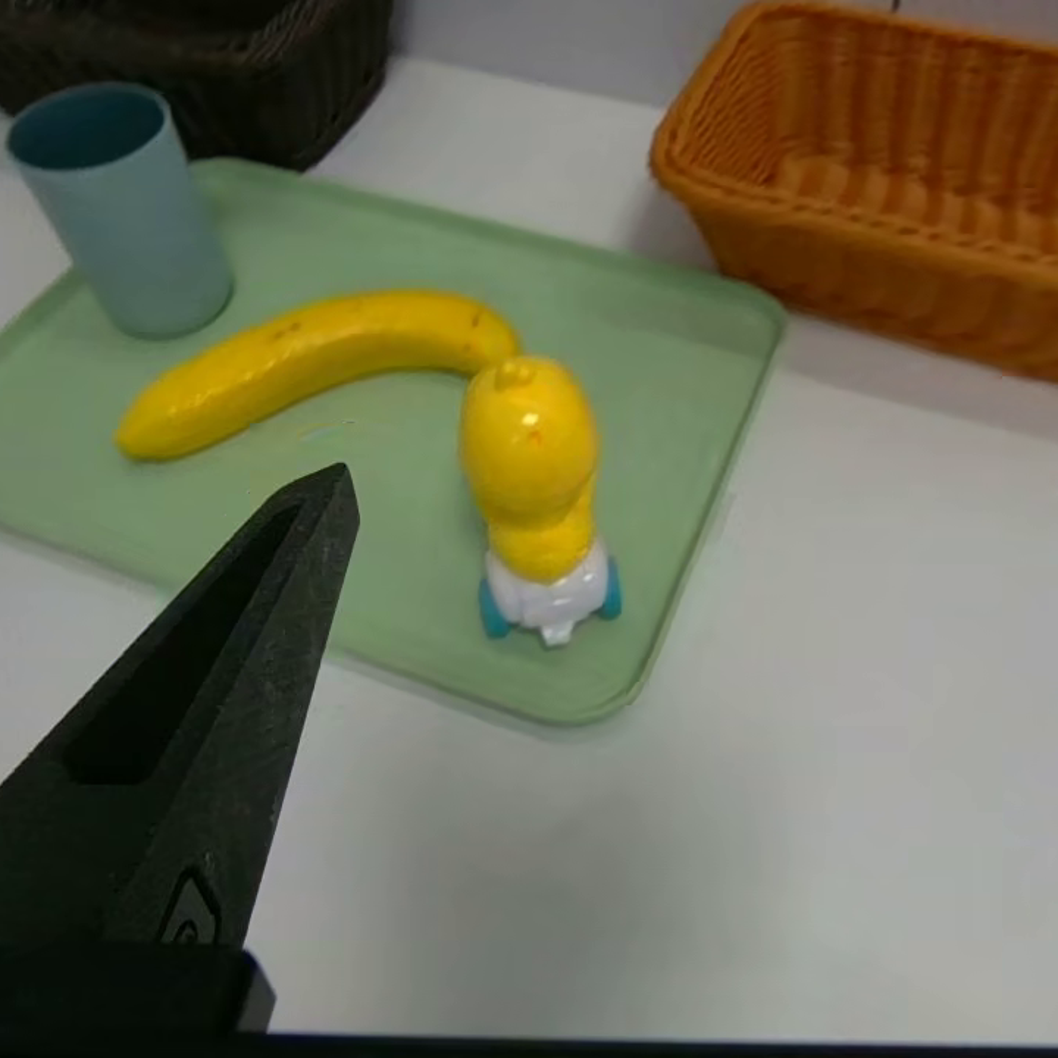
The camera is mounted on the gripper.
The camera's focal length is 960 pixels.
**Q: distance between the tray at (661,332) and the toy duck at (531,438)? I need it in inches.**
It's about 8.1 inches.

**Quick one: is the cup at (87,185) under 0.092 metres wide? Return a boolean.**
true

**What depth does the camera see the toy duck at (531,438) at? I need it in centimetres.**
About 31.8 centimetres.

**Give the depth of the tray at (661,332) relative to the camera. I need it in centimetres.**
About 50.4 centimetres.

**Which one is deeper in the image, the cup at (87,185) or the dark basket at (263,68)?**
The dark basket is the farther one.

